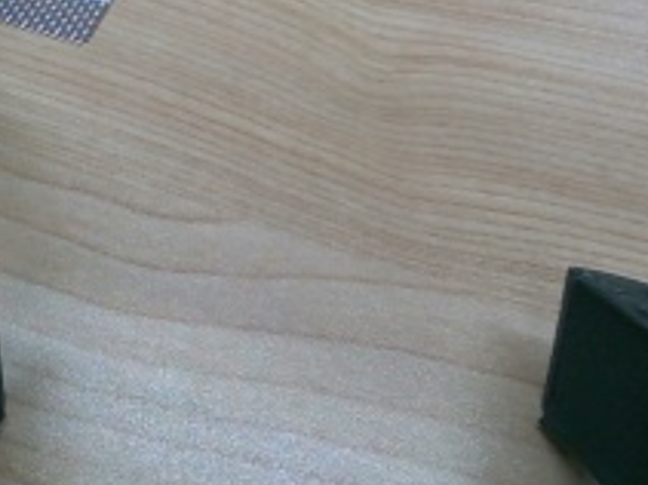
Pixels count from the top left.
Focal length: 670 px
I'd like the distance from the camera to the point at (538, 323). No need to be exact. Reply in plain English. Seen from the camera, the point at (538, 323) lies at a depth of 11 cm.
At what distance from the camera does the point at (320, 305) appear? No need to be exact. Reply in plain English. The picture puts the point at (320, 305) at a depth of 11 cm.
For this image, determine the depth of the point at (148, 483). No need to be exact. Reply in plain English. The point at (148, 483) has a depth from the camera of 9 cm.
